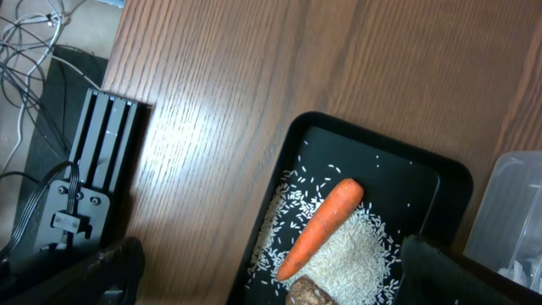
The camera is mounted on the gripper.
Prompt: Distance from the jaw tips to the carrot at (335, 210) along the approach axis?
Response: 15.6 cm or so.

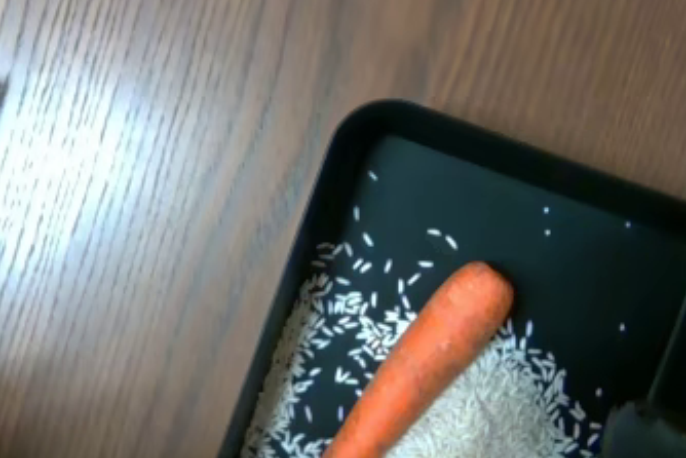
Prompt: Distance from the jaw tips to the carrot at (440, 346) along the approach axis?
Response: 15.5 cm or so.

